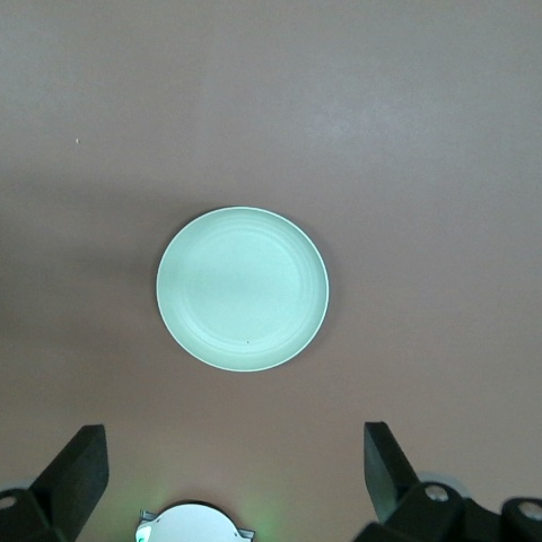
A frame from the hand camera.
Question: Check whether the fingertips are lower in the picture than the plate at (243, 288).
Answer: Yes.

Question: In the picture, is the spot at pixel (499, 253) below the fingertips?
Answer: No.

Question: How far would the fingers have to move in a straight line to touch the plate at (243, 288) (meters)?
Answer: ~0.422 m.

